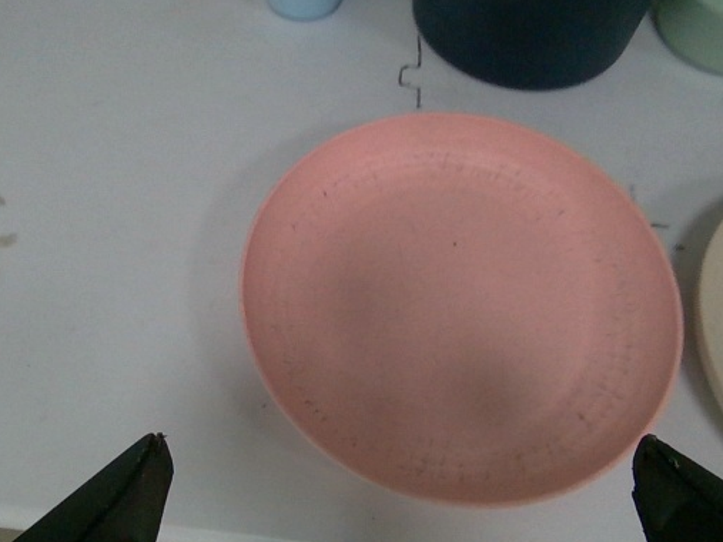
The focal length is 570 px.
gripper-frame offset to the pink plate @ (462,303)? Right 0.062 m, down 0.083 m, forward 0.205 m.
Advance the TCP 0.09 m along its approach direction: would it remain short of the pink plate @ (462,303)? Yes.
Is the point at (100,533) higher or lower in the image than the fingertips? Lower.
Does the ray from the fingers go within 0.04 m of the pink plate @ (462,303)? No.
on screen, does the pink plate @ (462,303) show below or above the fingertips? Above.
